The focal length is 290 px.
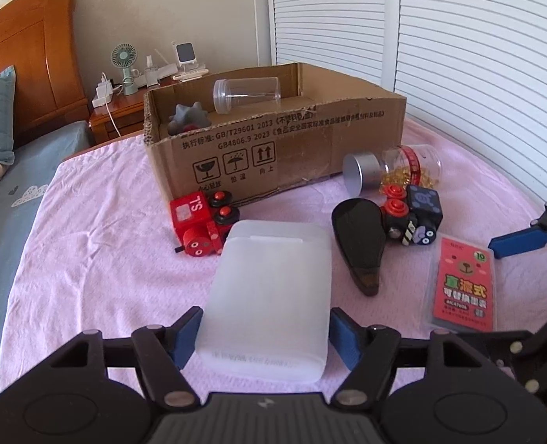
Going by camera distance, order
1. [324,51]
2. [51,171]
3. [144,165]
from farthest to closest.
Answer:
[324,51] → [51,171] → [144,165]

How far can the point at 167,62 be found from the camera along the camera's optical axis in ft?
3.552

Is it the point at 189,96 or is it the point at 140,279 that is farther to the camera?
the point at 189,96

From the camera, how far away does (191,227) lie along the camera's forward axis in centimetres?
20.3

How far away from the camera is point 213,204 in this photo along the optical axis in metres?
0.216

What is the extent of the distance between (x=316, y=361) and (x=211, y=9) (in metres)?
1.392

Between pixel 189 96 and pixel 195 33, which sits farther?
pixel 195 33

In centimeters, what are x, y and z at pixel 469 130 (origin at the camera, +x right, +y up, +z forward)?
(40.5, 19.7, 48.7)

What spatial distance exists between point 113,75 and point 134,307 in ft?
3.939

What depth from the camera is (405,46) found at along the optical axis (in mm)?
552

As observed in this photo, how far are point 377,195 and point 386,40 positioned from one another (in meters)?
0.576

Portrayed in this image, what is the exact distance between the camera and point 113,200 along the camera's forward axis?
28.0 centimetres

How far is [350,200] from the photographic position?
0.765 ft

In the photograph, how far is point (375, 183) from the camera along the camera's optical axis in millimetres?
233

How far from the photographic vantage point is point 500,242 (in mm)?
184

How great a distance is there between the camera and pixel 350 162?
0.246m

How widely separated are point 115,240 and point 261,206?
13.5cm

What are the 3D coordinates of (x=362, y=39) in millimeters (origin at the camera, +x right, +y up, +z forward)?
(258, 534, 700)

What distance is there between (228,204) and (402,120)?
203mm

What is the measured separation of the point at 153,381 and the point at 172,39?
1.346 m

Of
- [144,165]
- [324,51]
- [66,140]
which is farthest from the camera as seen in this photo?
[324,51]

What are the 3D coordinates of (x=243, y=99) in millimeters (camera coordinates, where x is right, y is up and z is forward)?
(-41, 174, 388)

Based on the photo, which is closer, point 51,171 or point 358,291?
point 358,291
